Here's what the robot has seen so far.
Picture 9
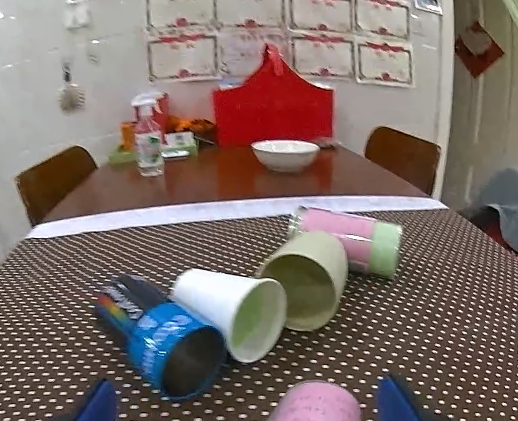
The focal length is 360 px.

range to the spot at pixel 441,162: 5.2 feet.
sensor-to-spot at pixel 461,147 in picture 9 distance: 7.3 feet.
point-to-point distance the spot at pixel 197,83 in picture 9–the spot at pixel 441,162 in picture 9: 3.9 feet.
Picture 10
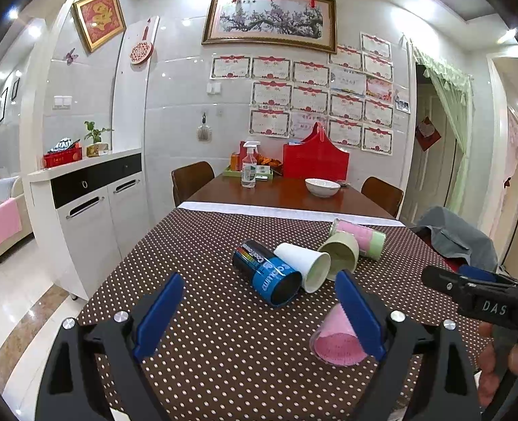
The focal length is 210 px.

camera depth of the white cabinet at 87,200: 2.9 feet.
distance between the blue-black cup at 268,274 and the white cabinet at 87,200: 3.8 feet.
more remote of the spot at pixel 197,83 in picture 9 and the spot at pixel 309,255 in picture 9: The spot at pixel 197,83 in picture 9.
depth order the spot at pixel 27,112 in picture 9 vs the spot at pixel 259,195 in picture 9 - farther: The spot at pixel 27,112 in picture 9.
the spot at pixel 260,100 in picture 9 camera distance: 3.9 feet.
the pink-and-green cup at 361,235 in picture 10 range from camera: 1.4 feet.
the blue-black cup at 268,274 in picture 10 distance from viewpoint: 1.0 feet.
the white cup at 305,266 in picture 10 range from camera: 1.0 feet.
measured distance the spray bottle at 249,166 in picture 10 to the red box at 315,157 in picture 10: 1.6 feet.
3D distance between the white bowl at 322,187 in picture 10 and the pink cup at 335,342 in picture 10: 2.5 feet.
